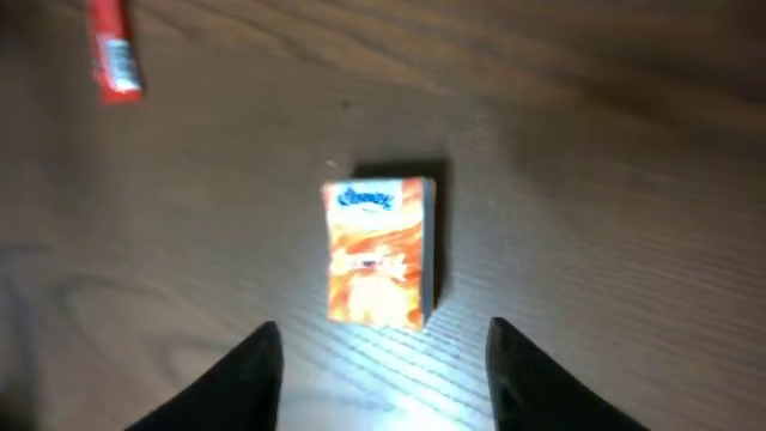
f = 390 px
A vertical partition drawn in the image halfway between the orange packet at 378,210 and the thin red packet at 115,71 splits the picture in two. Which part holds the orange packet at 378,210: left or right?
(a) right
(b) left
(a) right
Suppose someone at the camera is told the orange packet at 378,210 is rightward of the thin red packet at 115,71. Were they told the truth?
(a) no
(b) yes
(b) yes
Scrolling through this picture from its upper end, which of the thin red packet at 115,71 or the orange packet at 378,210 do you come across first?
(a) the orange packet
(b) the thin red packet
(b) the thin red packet
